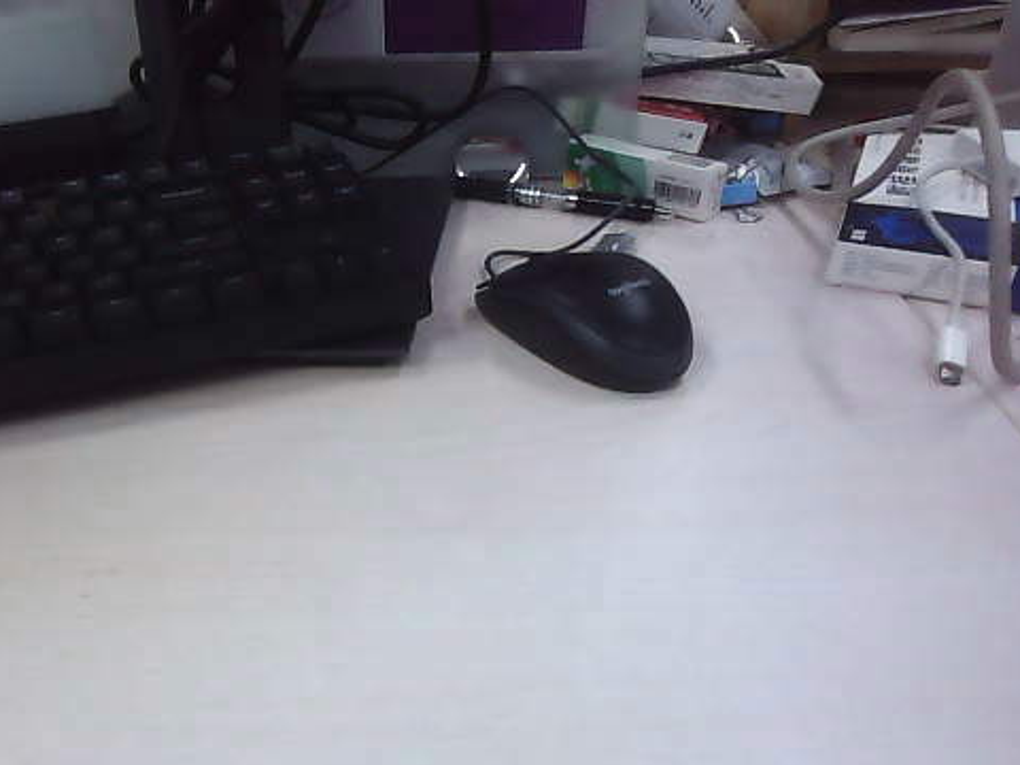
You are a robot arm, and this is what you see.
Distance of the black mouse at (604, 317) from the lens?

390 mm.

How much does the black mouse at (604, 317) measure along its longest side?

It's about 87 mm long.

